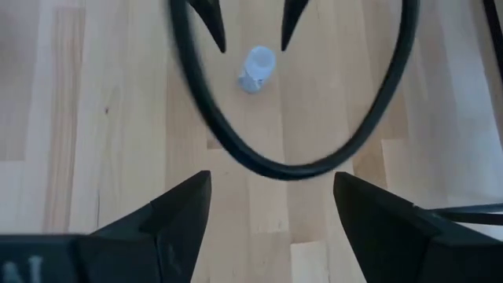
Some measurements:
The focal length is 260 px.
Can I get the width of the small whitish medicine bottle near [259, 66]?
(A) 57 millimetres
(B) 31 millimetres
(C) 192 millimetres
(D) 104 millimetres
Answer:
B
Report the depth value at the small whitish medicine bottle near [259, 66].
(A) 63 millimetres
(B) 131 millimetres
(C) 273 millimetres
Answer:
C
